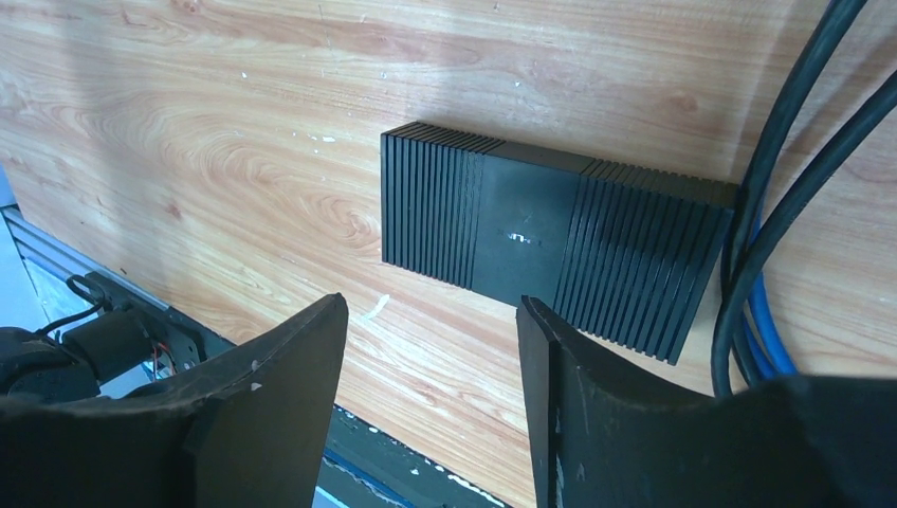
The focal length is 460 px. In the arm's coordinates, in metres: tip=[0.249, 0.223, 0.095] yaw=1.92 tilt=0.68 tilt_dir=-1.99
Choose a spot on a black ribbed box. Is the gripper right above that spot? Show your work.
Black ribbed box: at (550, 238)
Spot straight below the gripper: (496, 247)
Error right in the picture ≈ 0.023 m
Error up in the picture ≈ 0.009 m
Picture right, in the arm's axes = (cos(yaw), sin(yaw)) = (cos(1.92), sin(1.92)) = (-0.342, 0.940)
Picture up, in the arm's axes = (-sin(yaw), cos(yaw)) = (-0.940, -0.342)
Move = error right × picture right + error up × picture up = 0.023 × (-0.342, 0.940) + 0.009 × (-0.940, -0.342) = (-0.016, 0.019) m
New position = tip + move = (0.249, 0.223) + (-0.016, 0.019) = (0.233, 0.242) m
Distance to move = √((-0.016)² + 0.019²) = 0.025 m
Lined up (within 0.02 m)? 0.025 ≥ 0.02, so no
